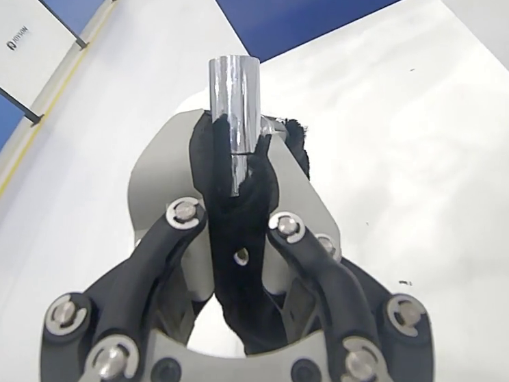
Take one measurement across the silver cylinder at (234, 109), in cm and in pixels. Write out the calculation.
Physical span ≈ 5.1 cm
Edges: (233, 54), (237, 192)
Span in pixels = √((237 − 233)² + (192 − 54)²) = 138 px
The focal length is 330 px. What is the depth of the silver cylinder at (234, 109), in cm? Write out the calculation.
Distance from the camera = focal length × physical span ÷ span in pixels = 330 × 5.1 ÷ 138 = 12.2 cm
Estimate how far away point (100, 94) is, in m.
2.890
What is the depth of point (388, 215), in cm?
38.6
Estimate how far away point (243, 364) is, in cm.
6.0
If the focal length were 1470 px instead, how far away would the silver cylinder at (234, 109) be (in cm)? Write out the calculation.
Distance from the camera = focal length × physical span ÷ span in pixels = 1470 × 5.1 ÷ 138 = 54.3 cm
